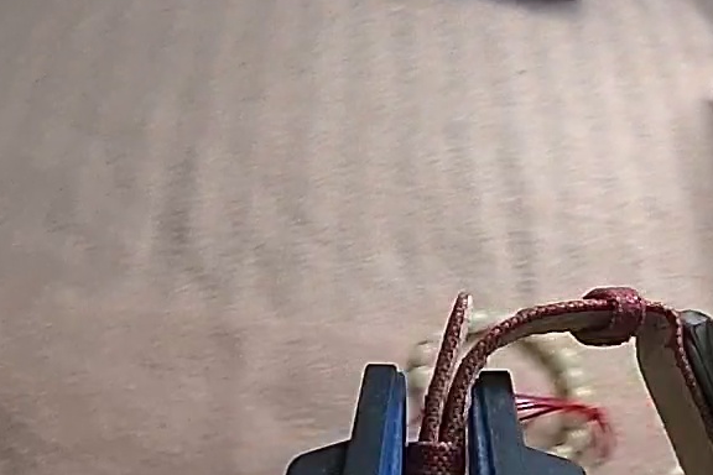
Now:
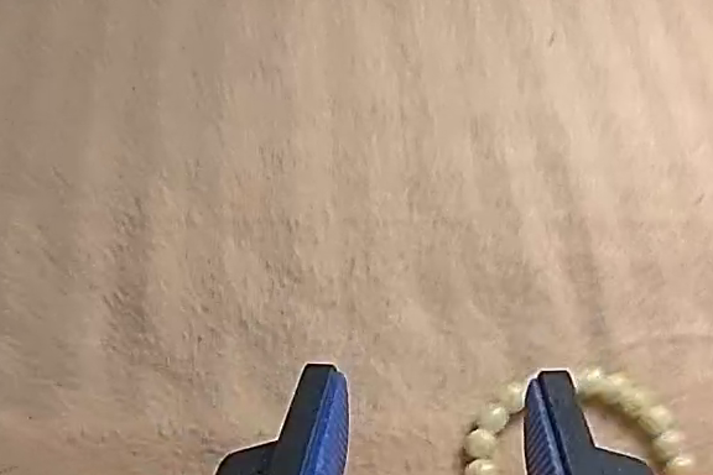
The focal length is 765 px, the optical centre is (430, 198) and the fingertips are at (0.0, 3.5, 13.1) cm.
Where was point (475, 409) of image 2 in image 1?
[424, 331]
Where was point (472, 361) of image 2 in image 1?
[426, 298]
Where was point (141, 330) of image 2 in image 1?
[181, 243]
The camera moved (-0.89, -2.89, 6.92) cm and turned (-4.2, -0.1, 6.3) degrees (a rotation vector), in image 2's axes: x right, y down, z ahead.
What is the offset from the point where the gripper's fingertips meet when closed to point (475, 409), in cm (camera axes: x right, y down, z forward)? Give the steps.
Match in image 1: (424, 331)
Lens distortion: small
Without the rotation = (424, 331) rotated by (4.2, 0.1, -6.3) degrees = (437, 274)
Disparity in y = 274 − 409 = -135 px
Pixels from centre = 274 − 198 = 76 px
Depth = (focal length × move down − pixels from centre × move ahead) ÷ disparity = (765 × (-2.89) − 76 × 6.92) ÷ (-135) = (-2210.85 − 525.92) ÷ (-135) = -2736.77 ÷ (-135) = 20.3 cm
Right of the camera = (x − centre x) × depth ÷ focal length = (475 − 430) × 20.3 ÷ 765 = 1.2 cm
Down from the camera = (y − centre y) × depth ÷ focal length = (409 − 198) × 20.3 ÷ 765 = 5.6 cm
From the fingertips = (right, down, depth) − fingertips = (1.2, 5.6, 20.3) − (0.0, 3.5, 13.1) = (1.2, 2.1, 7.2) cm
Between the fingers? no
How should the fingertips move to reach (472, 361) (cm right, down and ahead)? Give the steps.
Match in image 1: (426, 298)
Lens distortion: small
Without the rotation = (426, 298) rotated by (4.2, 0.1, -6.3) degrees = (435, 241)
Disparity in y = 241 − 361 = -120 px
Pixels from centre = 241 − 198 = 43 px
Depth = (focal length × move down − pixels from centre × move ahead) ÷ disparity = (765 × (-2.89) − 43 × 6.92) ÷ (-120) = (-2210.85 − 297.56) ÷ (-120) = -2508.41 ÷ (-120) = 20.9 cm
Right of the camera = (x − centre x) × depth ÷ focal length = (472 − 430) × 20.9 ÷ 765 = 1.1 cm
Down from the camera = (y − centre y) × depth ÷ focal length = (361 − 198) × 20.9 ÷ 765 = 4.5 cm
From the fingertips = (right, down, depth) − fingertips = (1.1, 4.5, 20.9) − (0.0, 3.5, 13.1) = (1.1, 1.0, 7.8) cm
Between the fingers? no
